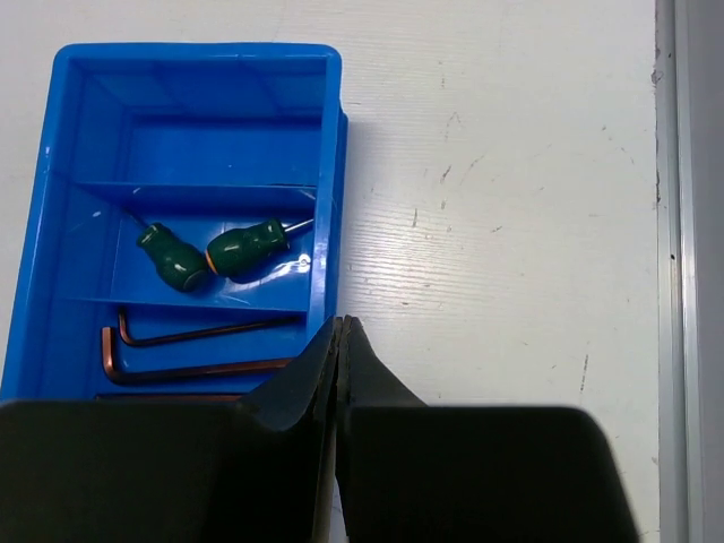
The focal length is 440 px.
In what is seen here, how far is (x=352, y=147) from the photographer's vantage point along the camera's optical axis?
363 mm

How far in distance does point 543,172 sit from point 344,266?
0.174m

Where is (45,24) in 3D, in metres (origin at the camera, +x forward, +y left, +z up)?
(0.400, 0.288, 0.231)

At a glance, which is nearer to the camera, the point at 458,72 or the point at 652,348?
the point at 652,348

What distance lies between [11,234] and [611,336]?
494 mm

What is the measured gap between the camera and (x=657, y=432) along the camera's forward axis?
318 mm

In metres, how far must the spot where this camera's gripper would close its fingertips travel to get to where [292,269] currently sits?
0.206

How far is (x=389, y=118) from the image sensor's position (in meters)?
0.365

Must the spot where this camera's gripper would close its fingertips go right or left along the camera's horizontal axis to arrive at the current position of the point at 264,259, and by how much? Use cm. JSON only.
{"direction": "left", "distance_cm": 6.8}

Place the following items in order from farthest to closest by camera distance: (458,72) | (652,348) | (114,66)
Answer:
(458,72) → (652,348) → (114,66)

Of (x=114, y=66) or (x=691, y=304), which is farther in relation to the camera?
(x=691, y=304)

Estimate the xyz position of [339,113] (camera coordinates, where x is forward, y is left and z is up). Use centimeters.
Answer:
(28.6, 1.5, 10.7)

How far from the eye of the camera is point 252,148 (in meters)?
0.366

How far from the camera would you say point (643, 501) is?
312 millimetres

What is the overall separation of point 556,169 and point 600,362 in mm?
153

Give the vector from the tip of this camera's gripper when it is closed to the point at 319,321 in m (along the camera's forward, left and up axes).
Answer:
(0.111, 0.019, -0.009)

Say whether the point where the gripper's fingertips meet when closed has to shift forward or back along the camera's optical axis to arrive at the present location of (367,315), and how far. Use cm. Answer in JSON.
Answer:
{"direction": "forward", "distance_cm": 19.4}

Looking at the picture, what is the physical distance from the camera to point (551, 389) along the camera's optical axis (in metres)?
0.327

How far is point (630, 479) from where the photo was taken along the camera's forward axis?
31.4 centimetres

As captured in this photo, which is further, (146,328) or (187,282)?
(146,328)

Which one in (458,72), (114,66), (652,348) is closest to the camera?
(114,66)

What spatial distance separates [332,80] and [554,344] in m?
0.245

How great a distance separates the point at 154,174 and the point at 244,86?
0.113 metres

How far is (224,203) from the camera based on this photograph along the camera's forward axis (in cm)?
34.0

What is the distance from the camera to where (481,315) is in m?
0.338

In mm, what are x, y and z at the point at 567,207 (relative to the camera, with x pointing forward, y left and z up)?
(344, -160, 55)

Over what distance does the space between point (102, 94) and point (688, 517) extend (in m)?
0.536
